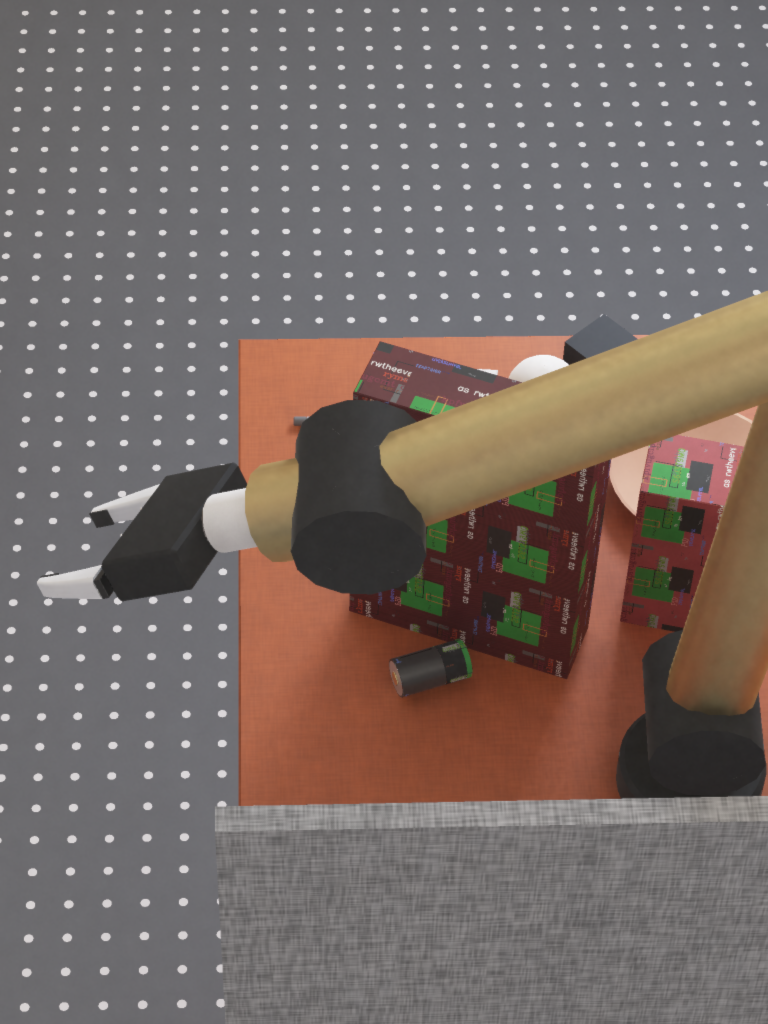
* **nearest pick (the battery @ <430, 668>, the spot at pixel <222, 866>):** spot at pixel <222, 866>
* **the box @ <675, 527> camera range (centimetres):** 206
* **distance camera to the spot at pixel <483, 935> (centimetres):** 185
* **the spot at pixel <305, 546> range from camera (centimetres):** 169
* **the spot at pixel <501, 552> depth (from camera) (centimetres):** 203
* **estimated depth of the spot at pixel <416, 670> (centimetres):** 209
